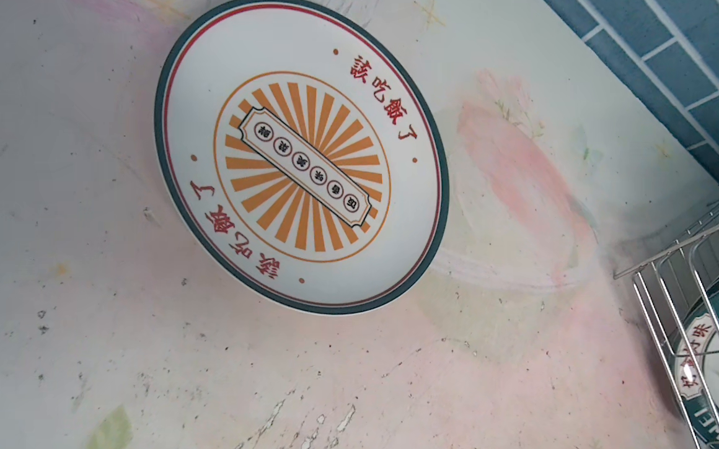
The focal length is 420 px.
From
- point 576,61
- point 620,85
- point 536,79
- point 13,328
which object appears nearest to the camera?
point 13,328

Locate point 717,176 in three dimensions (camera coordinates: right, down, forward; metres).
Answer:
(0.497, -0.058, 0.579)

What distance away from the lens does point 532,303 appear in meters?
0.33

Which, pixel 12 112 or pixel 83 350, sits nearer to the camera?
pixel 83 350

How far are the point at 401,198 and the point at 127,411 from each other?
7.79 inches

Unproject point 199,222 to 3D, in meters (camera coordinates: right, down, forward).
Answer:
(-0.084, 0.001, 0.228)

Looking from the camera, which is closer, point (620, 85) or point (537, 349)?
point (537, 349)

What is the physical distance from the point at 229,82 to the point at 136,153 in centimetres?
6.6

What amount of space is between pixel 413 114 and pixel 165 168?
0.544ft

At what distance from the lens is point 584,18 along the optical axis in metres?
0.48

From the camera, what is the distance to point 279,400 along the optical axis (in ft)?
0.73

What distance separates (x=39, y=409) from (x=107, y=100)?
0.14 metres

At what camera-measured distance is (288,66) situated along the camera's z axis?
0.932ft

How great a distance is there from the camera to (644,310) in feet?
1.30

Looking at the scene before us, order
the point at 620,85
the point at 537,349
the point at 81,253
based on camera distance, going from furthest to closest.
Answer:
1. the point at 620,85
2. the point at 537,349
3. the point at 81,253

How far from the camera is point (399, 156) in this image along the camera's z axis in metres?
0.30

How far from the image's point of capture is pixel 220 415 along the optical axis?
0.21 m

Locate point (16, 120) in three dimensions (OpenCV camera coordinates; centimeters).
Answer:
(-15.8, -4.2, 21.2)

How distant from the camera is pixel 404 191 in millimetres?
296

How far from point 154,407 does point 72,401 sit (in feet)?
0.11

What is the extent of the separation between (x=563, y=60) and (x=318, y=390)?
1.266ft

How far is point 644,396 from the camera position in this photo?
0.36 meters

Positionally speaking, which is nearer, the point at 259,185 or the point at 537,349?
the point at 259,185
